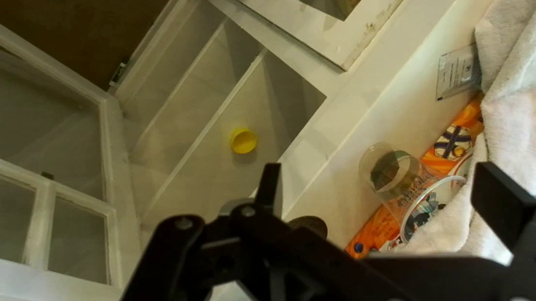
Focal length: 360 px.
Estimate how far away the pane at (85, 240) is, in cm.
62.2
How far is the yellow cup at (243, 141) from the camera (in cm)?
80.0
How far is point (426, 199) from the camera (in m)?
0.432
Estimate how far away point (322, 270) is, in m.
0.082
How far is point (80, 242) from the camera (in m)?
0.598
